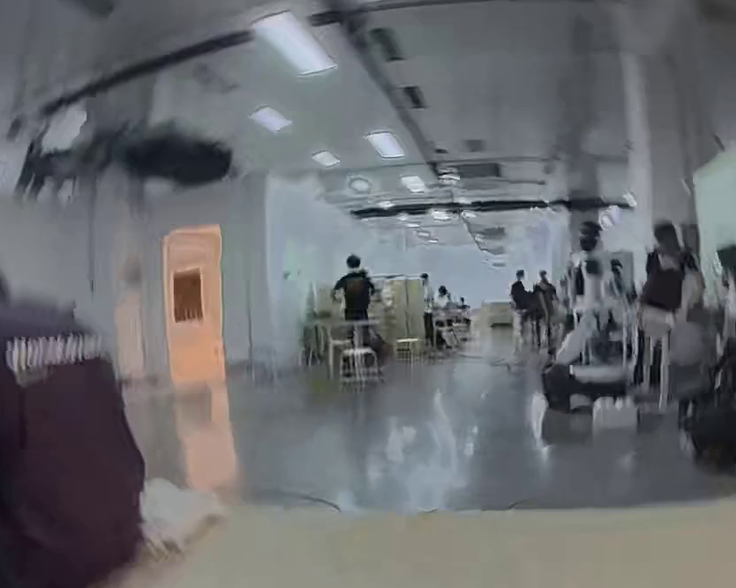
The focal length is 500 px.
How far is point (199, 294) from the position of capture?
6687mm

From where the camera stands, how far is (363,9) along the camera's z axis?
14.453ft

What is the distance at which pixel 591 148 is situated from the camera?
568.4cm

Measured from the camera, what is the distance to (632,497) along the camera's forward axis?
1.964 meters

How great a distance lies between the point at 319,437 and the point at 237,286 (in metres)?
3.620

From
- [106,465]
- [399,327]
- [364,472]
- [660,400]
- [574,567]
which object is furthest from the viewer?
[399,327]

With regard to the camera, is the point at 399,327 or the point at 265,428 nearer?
the point at 265,428

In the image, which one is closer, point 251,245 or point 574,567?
point 574,567

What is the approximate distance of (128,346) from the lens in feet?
22.435

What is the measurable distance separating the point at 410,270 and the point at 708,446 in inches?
183.88

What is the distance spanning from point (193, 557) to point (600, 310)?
3.665m

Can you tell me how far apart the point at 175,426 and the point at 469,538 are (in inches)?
149.98

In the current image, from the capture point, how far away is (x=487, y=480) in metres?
2.435

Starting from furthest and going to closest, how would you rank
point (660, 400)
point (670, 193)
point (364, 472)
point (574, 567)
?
1. point (670, 193)
2. point (660, 400)
3. point (364, 472)
4. point (574, 567)

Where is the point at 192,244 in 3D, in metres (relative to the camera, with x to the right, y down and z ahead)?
(-2.412, -0.729, 6.757)

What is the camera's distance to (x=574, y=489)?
217.1cm

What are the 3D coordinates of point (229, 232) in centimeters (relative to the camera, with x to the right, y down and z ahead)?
(-188.3, -86.5, 675.5)

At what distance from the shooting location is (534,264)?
5.943m

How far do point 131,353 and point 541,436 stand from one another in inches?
231.62

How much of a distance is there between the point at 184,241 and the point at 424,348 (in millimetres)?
3598

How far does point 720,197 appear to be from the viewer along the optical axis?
11.181ft

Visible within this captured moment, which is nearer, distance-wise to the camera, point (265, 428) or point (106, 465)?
point (106, 465)

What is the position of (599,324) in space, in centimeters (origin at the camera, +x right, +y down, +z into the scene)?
(185.7, 21.3, 373.8)
